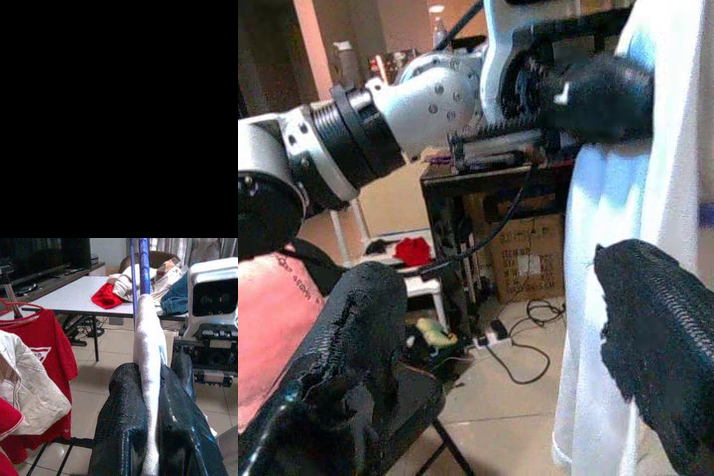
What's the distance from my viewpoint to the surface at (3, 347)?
Maybe 501 millimeters.
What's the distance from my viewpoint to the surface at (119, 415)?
Maybe 61 millimeters.
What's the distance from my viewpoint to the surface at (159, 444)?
Maybe 61 millimeters.
